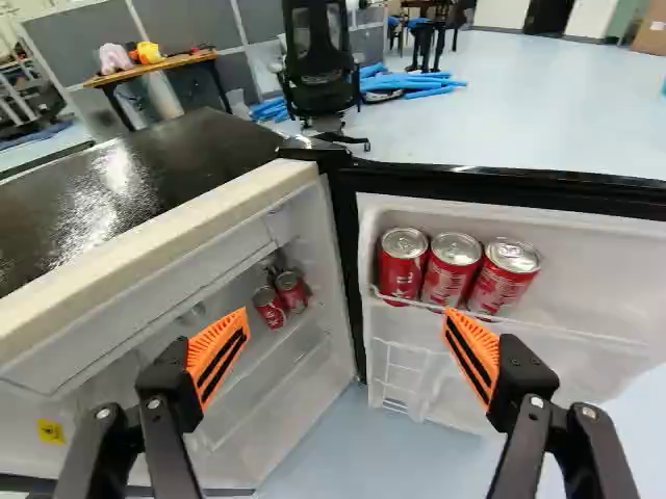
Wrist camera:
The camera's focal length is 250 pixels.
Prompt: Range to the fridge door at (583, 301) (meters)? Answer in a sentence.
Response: The camera is separated from the fridge door at (583, 301) by 0.290 m.

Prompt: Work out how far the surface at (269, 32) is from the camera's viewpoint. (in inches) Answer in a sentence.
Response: The surface at (269, 32) sits 97.0 in from the camera.

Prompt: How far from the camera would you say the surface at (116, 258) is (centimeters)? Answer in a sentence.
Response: The estimated depth of the surface at (116, 258) from the camera is 20.6 cm.

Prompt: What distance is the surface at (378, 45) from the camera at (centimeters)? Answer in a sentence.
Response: The z-distance from the camera to the surface at (378, 45) is 292.8 cm.

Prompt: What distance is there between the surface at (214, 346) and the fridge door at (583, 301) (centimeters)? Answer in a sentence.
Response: A string stretched from the surface at (214, 346) to the fridge door at (583, 301) would measure 38.7 cm.

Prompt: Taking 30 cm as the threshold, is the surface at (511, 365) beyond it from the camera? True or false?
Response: False

